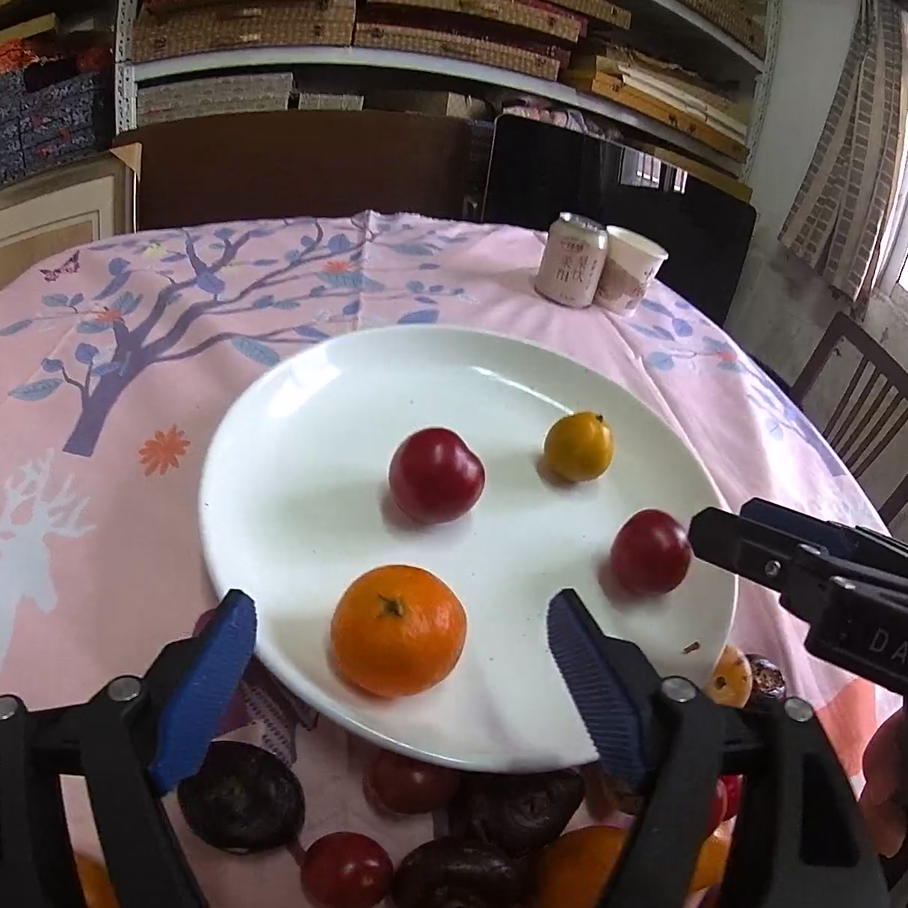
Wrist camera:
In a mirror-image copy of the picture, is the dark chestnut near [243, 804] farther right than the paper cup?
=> yes
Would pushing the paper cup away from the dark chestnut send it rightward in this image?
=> yes
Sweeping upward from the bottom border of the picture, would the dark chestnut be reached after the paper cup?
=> no
